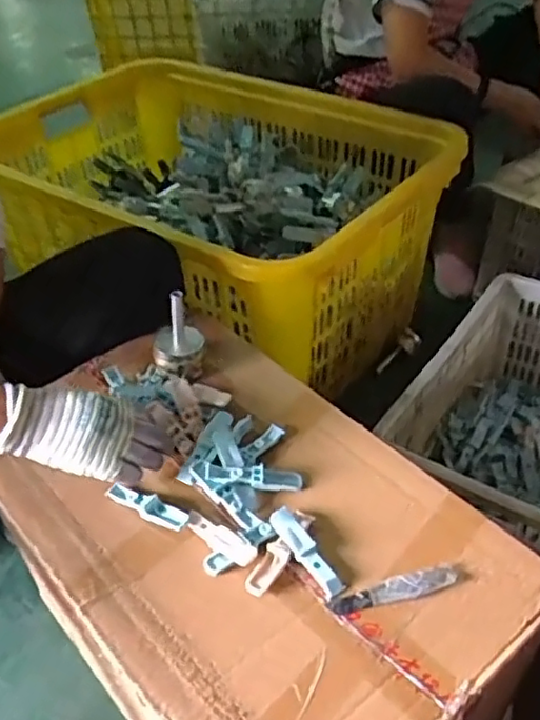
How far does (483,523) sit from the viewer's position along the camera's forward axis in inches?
25.53

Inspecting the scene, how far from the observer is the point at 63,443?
66.0 cm

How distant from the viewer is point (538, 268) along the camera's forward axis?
4.464ft

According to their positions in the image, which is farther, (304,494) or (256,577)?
(304,494)

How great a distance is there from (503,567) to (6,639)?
0.70 meters

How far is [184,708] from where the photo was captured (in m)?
0.53

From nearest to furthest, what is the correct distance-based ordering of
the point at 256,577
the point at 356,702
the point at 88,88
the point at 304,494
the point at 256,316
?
the point at 356,702 → the point at 256,577 → the point at 304,494 → the point at 256,316 → the point at 88,88

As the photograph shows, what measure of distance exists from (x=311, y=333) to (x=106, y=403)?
0.48m

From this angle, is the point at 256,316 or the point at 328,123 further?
the point at 328,123

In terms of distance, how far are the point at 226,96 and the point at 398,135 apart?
17.49 inches

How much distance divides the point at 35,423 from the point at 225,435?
19.7cm

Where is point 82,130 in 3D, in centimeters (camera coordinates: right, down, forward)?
(-42.5, -51.6, 161.1)

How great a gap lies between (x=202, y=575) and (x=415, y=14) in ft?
4.01

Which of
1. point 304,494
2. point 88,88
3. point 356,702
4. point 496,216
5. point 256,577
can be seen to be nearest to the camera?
point 356,702

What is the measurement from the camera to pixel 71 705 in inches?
33.60

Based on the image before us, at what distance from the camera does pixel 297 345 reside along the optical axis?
3.632 ft

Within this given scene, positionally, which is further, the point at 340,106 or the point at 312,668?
the point at 340,106

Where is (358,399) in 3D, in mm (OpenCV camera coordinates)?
(178, 82, 1360)

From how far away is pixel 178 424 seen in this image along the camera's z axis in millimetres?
765

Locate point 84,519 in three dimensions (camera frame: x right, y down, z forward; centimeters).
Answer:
(-19.1, 16.5, 69.1)

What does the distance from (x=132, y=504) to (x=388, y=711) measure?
32.5cm

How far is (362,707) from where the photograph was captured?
0.53m

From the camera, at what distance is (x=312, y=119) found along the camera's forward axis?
1.45m
